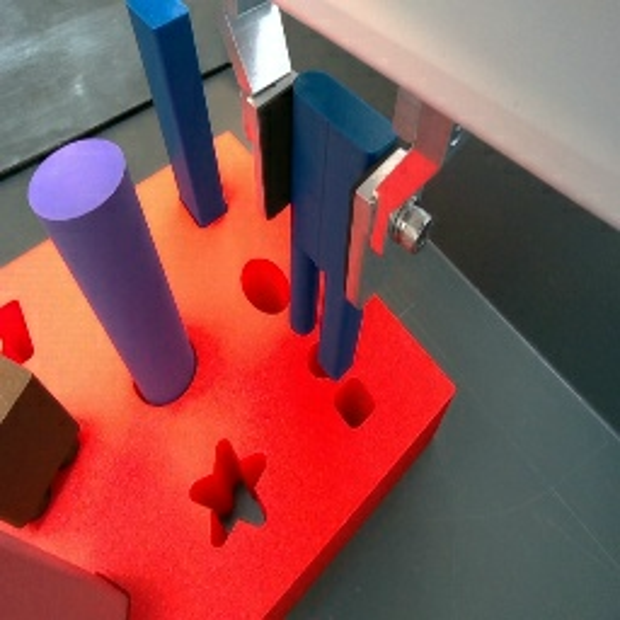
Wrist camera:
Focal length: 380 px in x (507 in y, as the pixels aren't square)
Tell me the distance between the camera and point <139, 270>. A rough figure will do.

147 millimetres.

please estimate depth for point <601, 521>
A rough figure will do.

216 millimetres.

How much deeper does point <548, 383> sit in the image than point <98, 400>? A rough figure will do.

53 millimetres.

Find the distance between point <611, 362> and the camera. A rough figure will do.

232 millimetres.

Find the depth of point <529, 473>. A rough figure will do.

229 millimetres.

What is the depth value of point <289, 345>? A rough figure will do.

216 millimetres.

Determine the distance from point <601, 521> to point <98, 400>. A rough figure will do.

288 millimetres.

